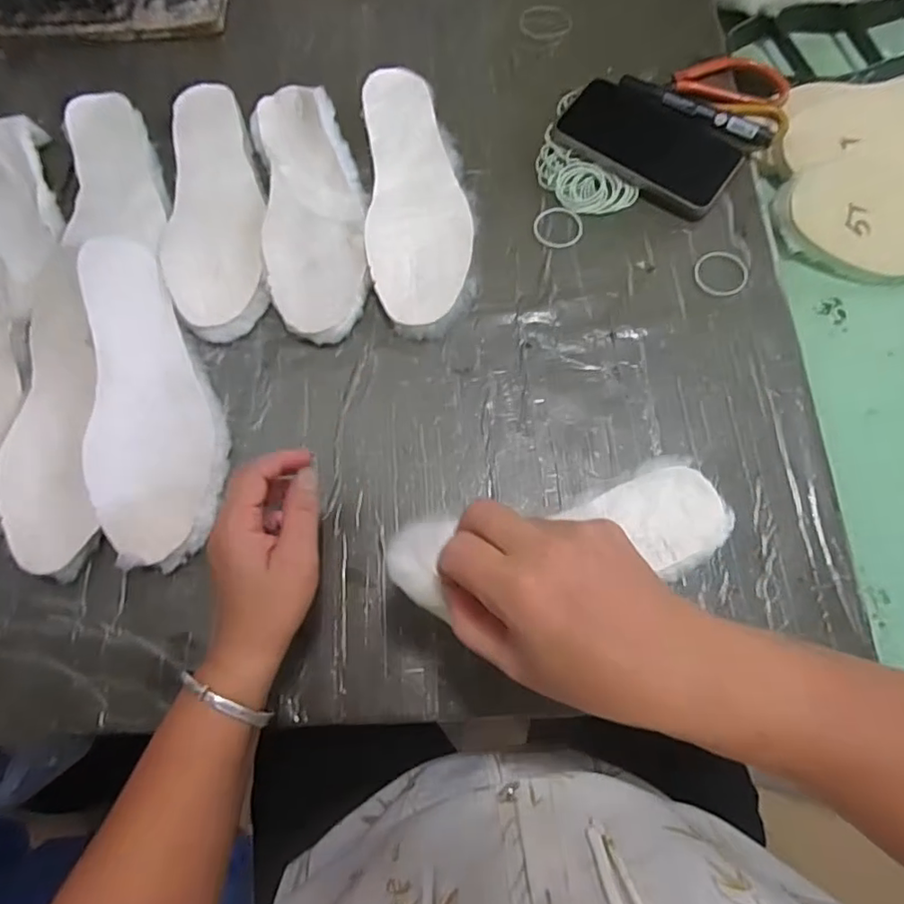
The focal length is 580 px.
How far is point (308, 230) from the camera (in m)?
0.511
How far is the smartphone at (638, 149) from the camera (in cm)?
51.4
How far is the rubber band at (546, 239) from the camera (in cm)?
51.2
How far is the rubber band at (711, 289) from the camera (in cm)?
48.6
